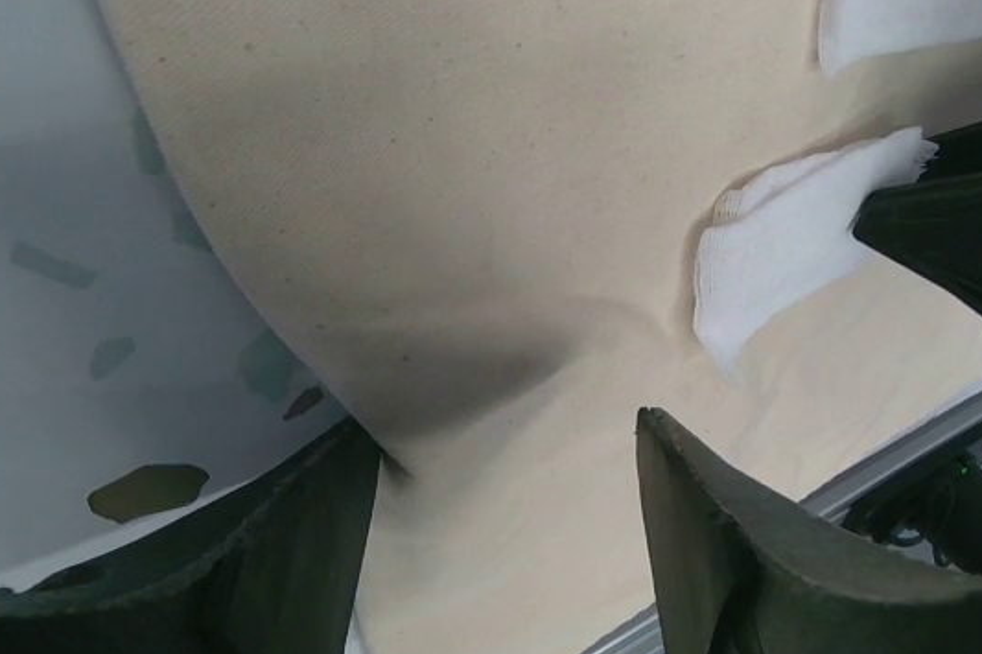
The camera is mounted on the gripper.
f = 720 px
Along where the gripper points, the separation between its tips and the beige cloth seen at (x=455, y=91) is 1.9 cm.
